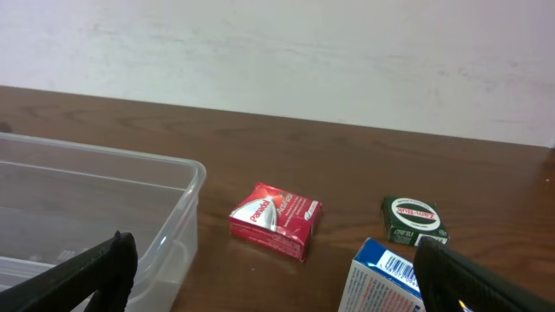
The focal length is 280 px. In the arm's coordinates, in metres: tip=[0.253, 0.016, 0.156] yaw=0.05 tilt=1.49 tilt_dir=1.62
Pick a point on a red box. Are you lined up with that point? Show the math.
Red box: at (274, 217)
Going straight down, the gripper lands: below the picture
Gap right in the picture ≈ 0.003 m
Gap up in the picture ≈ 0.163 m
Picture right, in the arm's axes = (cos(yaw), sin(yaw)) = (cos(0.05), sin(0.05)) = (0.999, 0.050)
Picture up, in the arm's axes = (-sin(yaw), cos(yaw)) = (-0.050, 0.999)
Move = gap right × picture right + gap up × picture up = 0.003 × (0.999, 0.050) + 0.163 × (-0.050, 0.999) = (-0.005, 0.163) m
Target = tip + move = (0.253, 0.016) + (-0.005, 0.163) = (0.248, 0.179) m
Length of the move = √((-0.005)² + 0.163²) = 0.163 m
Lined up (within 0.02 m)? 0.163 ≥ 0.02, so no
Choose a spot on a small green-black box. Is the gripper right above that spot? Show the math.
Small green-black box: at (413, 222)
Going straight down, the gripper lands: below the picture
Gap right in the picture ≈ 0.162 m
Gap up in the picture ≈ 0.176 m
Picture right, in the arm's axes = (cos(yaw), sin(yaw)) = (cos(0.05), sin(0.05)) = (0.999, 0.050)
Picture up, in the arm's axes = (-sin(yaw), cos(yaw)) = (-0.050, 0.999)
Move = gap right × picture right + gap up × picture up = 0.162 × (0.999, 0.050) + 0.176 × (-0.050, 0.999) = (0.153, 0.184) m
Target = tip + move = (0.253, 0.016) + (0.153, 0.184) = (0.406, 0.200) m
Length of the move = √(0.153² + 0.184²) = 0.239 m
Lined up (within 0.02 m)? 0.239 ≥ 0.02, so no
